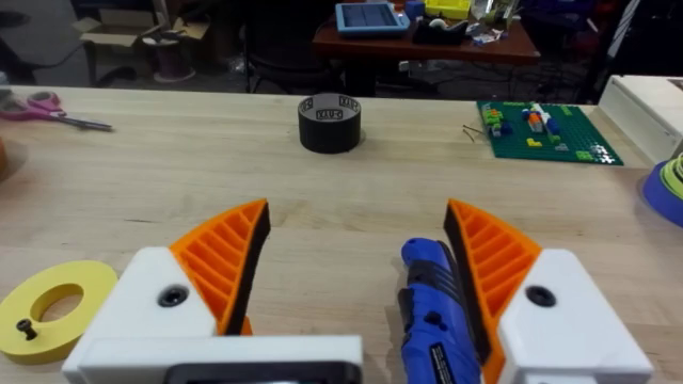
Operator: Edge to edge, how wide is the black tape roll? Measure in centimetres.
Robot: Maybe 7.8 cm.
Operator: Distance from the blue screwdriver near (433, 309) to the black tape roll near (328, 121)? Measure in centimetres.
Robot: That's roughly 28.8 cm.
Operator: I need to know which of the black tape roll and the blue screwdriver is farther from the camera.
Robot: the black tape roll
